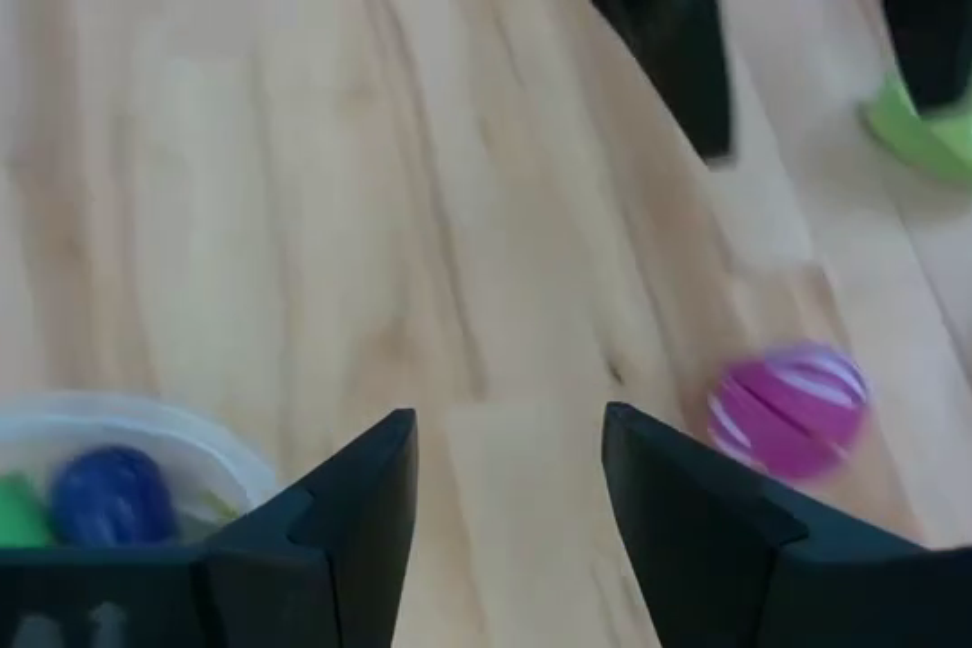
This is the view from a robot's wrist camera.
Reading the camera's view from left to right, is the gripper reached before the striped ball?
yes
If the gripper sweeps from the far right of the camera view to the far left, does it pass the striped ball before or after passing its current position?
before
